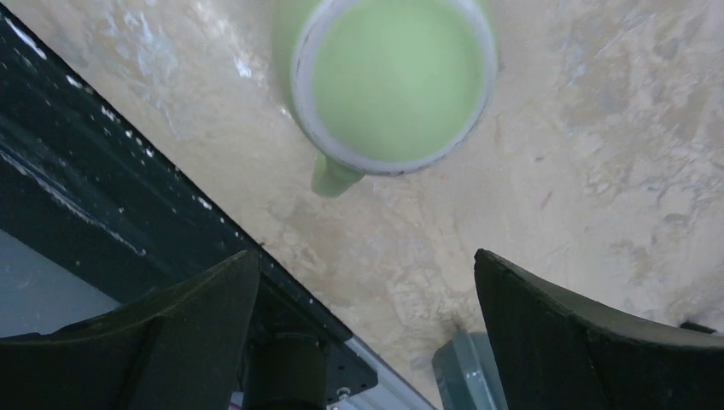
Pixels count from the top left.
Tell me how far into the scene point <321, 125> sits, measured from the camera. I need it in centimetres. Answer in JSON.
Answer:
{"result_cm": 10.5}
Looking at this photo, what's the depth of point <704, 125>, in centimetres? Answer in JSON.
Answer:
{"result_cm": 23.6}
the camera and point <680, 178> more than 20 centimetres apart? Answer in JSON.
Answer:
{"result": true}
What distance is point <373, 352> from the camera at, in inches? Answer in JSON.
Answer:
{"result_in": 13.8}
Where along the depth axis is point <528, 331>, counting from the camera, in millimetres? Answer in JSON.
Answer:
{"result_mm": 100}
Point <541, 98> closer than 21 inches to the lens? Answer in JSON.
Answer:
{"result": true}
